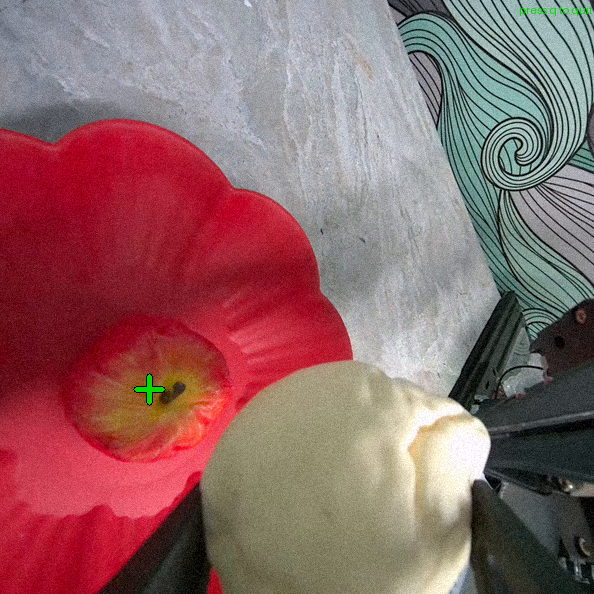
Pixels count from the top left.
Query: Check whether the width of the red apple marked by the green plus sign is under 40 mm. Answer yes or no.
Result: No
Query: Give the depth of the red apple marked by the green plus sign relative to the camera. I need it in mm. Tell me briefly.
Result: About 143 mm.
